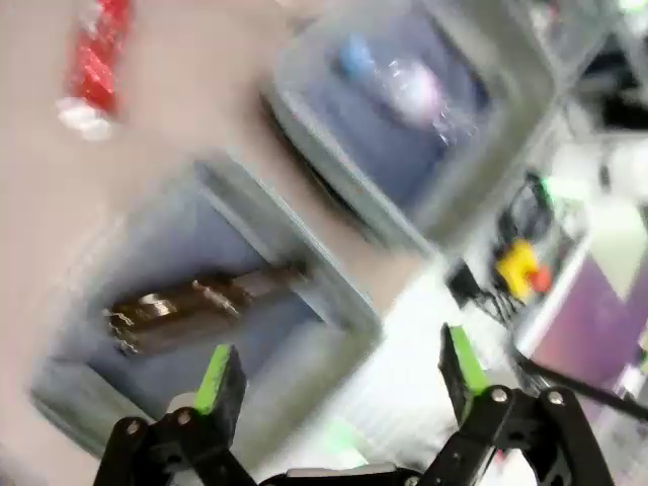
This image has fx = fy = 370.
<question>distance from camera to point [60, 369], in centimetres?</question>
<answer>27.8 centimetres</answer>
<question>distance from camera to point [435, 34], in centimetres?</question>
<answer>39.7 centimetres</answer>
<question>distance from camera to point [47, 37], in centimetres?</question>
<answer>23.8 centimetres</answer>
